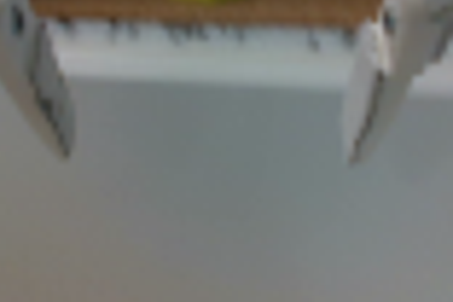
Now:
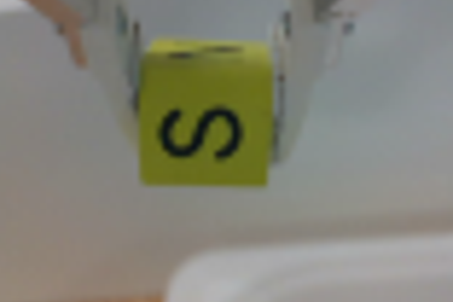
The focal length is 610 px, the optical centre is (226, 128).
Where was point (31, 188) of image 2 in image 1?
[108, 271]
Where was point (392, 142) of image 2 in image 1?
out of view
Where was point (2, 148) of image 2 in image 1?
[93, 221]
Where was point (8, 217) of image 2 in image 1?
[73, 297]
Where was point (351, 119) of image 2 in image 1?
out of view
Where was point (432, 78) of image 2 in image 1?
out of view
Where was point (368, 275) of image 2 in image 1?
out of view
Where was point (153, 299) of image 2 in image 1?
out of view
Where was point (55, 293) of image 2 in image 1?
out of view
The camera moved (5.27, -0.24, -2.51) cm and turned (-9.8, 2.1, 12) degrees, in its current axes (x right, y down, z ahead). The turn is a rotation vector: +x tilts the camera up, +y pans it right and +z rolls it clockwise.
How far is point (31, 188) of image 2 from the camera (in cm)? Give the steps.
Same point in image 1: (108, 271)
Lens distortion: small
Without the rotation = (108, 271) rotated by (9.8, -2.1, -12) degrees = (109, 189)
Shift in x = 109 − 31 = 78 px
Pixels from centre = 109 − 226 = -117 px
Depth = (focal length × move right − pixels from centre × move ahead) ÷ shift = (610 × 5.27 − (-117) × (-2.51)) ÷ 78 = (3214.7 − 293.67) ÷ 78 = 2921.03 ÷ 78 = 37.4 cm
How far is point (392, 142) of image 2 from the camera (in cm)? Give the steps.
Same point in image 1: out of view, so can't triangulate
Depth by eye ≈ 35.9 cm
